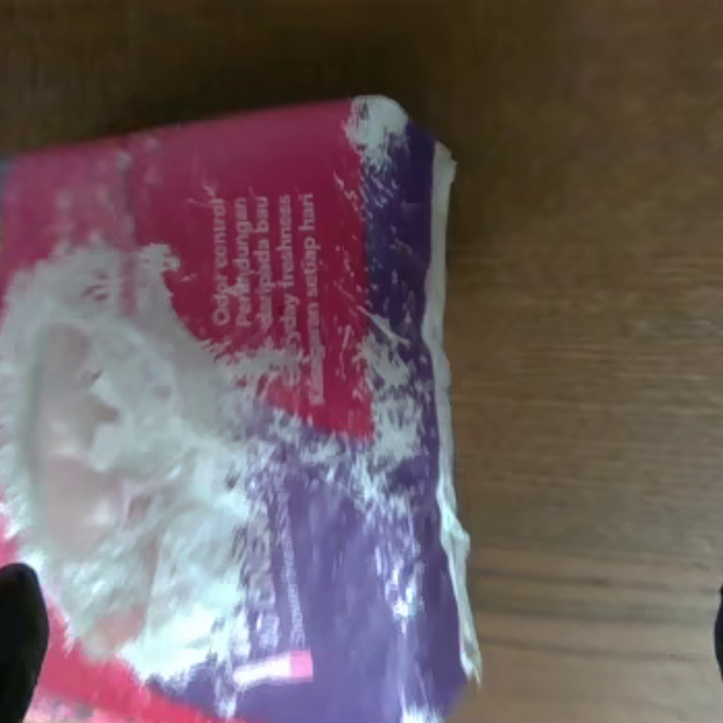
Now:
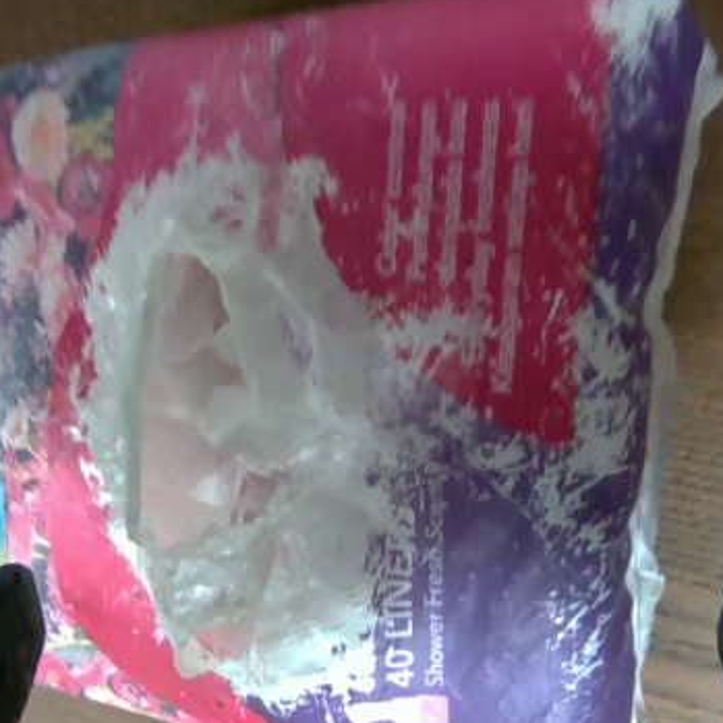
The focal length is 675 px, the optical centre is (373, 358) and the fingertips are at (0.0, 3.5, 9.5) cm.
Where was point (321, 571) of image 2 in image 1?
[198, 562]
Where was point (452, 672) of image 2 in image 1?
[310, 629]
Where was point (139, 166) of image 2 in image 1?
[22, 258]
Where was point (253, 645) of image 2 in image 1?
[148, 629]
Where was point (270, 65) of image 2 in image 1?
[120, 176]
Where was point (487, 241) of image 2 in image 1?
[292, 294]
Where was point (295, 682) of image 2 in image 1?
[186, 655]
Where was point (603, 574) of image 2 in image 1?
[413, 533]
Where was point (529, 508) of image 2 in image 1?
[349, 488]
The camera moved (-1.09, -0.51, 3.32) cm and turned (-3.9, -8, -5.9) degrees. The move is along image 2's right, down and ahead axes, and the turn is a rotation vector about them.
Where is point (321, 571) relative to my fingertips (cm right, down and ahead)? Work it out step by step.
In image 1: (198, 562)
Lens distortion: small
With the camera's turn undone = (198, 562) rotated by (3.9, 8, 5.9) degrees = (281, 495)
Disparity in y = 495 − 571 = -76 px
Pixels from centre = 495 − 358 = 137 px
Depth = (focal length × move down − pixels from centre × move ahead) ÷ disparity = (675 × (-0.51) − 137 × 3.32) ÷ (-76) = (-344.25 − 454.84) ÷ (-76) = -799.09 ÷ (-76) = 10.5 cm
Right of the camera = (x − centre x) × depth ÷ focal length = (321 − 373) × 10.5 ÷ 675 = -0.8 cm
Down from the camera = (y − centre y) × depth ÷ focal length = (571 − 358) × 10.5 ÷ 675 = 3.3 cm
Offset = (right, down, depth) − fingertips = (-0.8, 3.3, 10.5) − (0.0, 3.5, 9.5) = (-0.8, -0.2, 1.0) cm
Between the fingers? maybe
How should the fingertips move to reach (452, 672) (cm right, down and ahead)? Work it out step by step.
In image 1: (310, 629)
Lens distortion: small
With the camera's turn undone = (310, 629) rotated by (3.9, 8, 5.9) degrees = (380, 573)
Disparity in y = 573 − 672 = -99 px
Pixels from centre = 573 − 358 = 215 px
Depth = (focal length × move down − pixels from centre × move ahead) ÷ disparity = (675 × (-0.51) − 215 × 3.32) ÷ (-99) = (-344.25 − 713.8) ÷ (-99) = -1058.05 ÷ (-99) = 10.7 cm
Right of the camera = (x − centre x) × depth ÷ focal length = (452 − 373) × 10.7 ÷ 675 = 1.3 cm
Down from the camera = (y − centre y) × depth ÷ focal length = (672 − 358) × 10.7 ÷ 675 = 5.0 cm
Offset = (right, down, depth) − fingertips = (1.3, 5.0, 10.7) − (0.0, 3.5, 9.5) = (1.3, 1.5, 1.2) cm
Between the fingers? no
